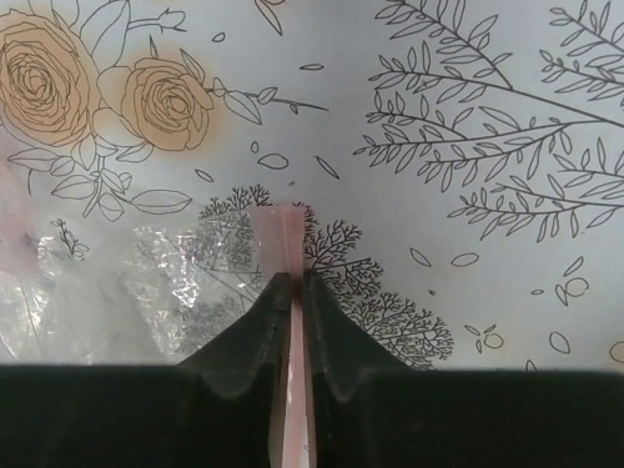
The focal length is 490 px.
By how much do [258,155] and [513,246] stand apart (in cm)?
7.3

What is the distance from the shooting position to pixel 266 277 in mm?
155

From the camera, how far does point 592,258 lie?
12.9 cm

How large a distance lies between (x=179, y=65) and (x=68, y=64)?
3.4cm

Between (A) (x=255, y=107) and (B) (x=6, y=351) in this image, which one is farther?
(B) (x=6, y=351)

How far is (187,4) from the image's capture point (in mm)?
120

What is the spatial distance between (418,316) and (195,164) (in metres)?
0.08

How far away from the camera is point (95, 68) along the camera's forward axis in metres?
0.13

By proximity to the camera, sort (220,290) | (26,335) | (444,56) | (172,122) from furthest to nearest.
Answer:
(26,335) → (220,290) → (172,122) → (444,56)

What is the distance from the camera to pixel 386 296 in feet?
0.49

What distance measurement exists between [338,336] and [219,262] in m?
0.07

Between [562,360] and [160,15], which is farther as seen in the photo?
[562,360]

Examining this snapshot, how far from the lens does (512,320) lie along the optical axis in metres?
0.14

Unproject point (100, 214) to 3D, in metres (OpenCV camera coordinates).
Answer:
(-0.069, -0.007, 0.157)

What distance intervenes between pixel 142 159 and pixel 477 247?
0.10m

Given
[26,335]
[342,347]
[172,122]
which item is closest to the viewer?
[342,347]

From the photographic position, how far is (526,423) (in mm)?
32

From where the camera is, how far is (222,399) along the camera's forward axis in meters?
0.04

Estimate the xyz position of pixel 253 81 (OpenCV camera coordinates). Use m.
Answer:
(-0.015, -0.040, 0.126)

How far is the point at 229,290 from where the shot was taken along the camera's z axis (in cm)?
16.1

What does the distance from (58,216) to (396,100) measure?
0.383ft

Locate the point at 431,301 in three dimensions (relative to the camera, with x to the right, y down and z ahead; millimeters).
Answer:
(35, 20, 146)

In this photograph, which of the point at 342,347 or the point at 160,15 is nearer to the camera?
the point at 342,347
